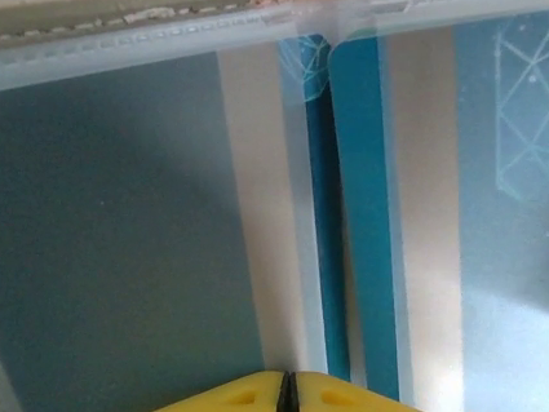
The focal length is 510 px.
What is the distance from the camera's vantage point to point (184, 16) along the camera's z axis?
0.231ft

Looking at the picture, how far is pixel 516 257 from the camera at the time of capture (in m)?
0.101

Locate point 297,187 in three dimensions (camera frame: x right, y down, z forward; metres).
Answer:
(0.004, -0.003, 0.077)

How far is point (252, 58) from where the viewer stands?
0.221ft

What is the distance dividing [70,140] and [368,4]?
0.156 feet

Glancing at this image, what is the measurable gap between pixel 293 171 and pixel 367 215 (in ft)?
0.058

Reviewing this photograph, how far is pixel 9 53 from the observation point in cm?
6.0

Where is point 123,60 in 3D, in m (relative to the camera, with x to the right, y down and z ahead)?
(-0.019, -0.018, 0.063)

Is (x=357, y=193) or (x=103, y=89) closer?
(x=103, y=89)

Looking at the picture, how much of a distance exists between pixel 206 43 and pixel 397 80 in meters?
0.031

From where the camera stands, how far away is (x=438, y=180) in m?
0.089

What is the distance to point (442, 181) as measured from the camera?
0.089m

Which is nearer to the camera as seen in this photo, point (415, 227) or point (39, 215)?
point (39, 215)

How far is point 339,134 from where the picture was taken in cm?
7.7

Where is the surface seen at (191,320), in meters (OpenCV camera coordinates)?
(-0.013, 0.018, 0.078)

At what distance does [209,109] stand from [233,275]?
0.026 metres

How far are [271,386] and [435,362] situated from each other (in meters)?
0.040

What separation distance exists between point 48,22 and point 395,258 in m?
0.066

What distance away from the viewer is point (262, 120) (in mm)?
71

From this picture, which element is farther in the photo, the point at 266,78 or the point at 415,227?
the point at 415,227

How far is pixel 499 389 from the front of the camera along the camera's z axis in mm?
113
